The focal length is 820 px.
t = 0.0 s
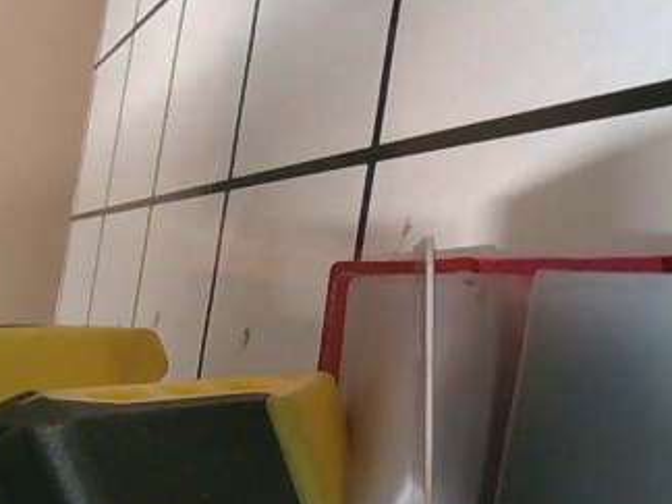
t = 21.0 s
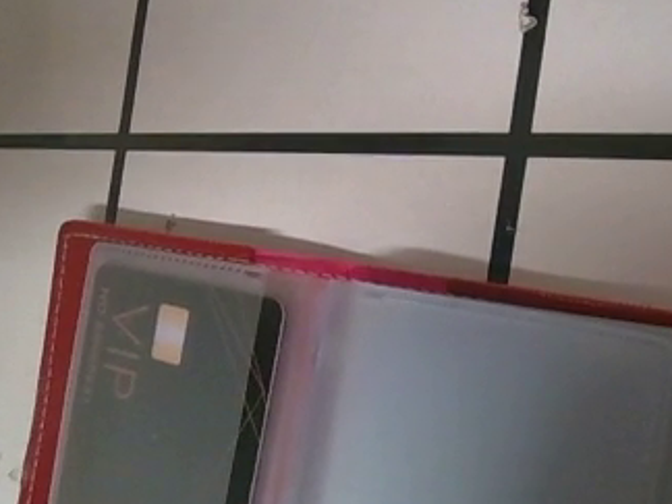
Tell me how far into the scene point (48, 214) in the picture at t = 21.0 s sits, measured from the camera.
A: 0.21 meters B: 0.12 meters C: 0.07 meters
A: 0.21 meters

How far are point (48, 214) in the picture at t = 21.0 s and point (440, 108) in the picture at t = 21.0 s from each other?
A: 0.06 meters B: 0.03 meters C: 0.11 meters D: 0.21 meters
C: 0.11 meters

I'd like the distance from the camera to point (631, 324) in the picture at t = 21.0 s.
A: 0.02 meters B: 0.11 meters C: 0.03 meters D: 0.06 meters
B: 0.11 meters

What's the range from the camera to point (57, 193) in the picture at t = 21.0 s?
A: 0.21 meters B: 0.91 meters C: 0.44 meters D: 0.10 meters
A: 0.21 meters

